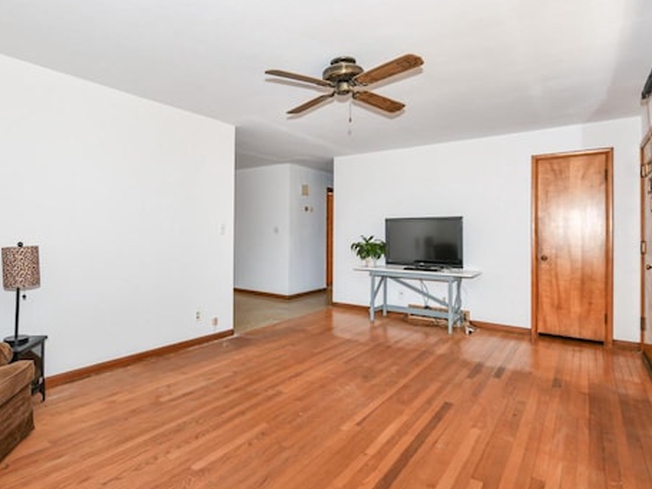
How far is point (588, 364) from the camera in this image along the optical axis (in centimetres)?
403

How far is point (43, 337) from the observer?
2.69 m

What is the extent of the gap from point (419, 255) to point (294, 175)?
2.88 meters

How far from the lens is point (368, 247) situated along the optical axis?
5816mm

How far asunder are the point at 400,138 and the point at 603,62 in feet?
8.06

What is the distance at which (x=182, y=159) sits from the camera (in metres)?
4.05

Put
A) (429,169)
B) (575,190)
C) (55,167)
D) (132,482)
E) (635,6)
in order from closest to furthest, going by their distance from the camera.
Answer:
(132,482)
(635,6)
(55,167)
(575,190)
(429,169)

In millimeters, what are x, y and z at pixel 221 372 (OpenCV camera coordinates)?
(-959, 1150, 3463)

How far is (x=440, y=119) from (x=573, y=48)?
5.50 ft

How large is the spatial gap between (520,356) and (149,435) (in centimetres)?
360

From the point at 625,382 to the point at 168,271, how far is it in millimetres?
4291

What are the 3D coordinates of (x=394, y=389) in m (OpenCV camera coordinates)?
(0.54, 1.16, 3.22)

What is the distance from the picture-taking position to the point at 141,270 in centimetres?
367

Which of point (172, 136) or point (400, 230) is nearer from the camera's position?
point (172, 136)

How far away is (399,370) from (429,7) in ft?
9.41

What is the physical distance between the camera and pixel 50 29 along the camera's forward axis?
2282 mm

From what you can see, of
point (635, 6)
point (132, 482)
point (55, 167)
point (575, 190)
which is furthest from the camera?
point (575, 190)

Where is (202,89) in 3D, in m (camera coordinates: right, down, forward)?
(-1.13, -1.41, 3.38)

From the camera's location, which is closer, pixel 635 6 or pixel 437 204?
pixel 635 6

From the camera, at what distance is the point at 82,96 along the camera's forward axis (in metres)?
3.13

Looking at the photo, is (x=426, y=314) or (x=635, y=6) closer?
(x=635, y=6)

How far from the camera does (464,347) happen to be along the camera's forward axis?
446 cm

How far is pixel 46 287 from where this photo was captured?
2957mm
